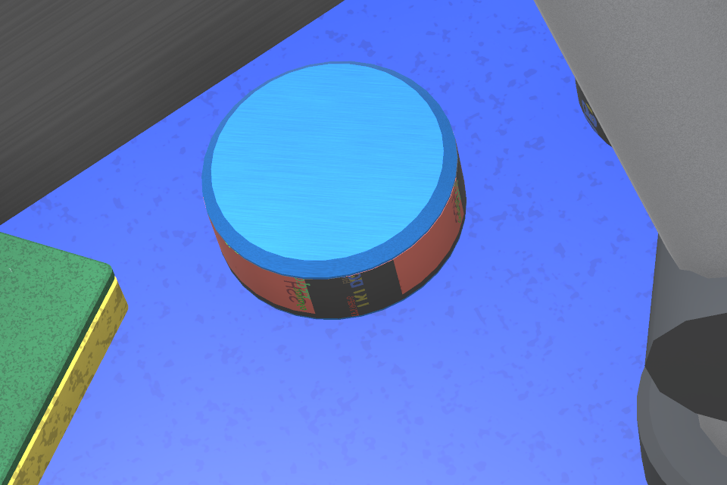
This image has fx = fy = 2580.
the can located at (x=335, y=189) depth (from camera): 83.5cm
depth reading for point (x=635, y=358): 82.6cm
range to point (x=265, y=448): 82.9cm
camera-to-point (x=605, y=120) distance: 62.6cm
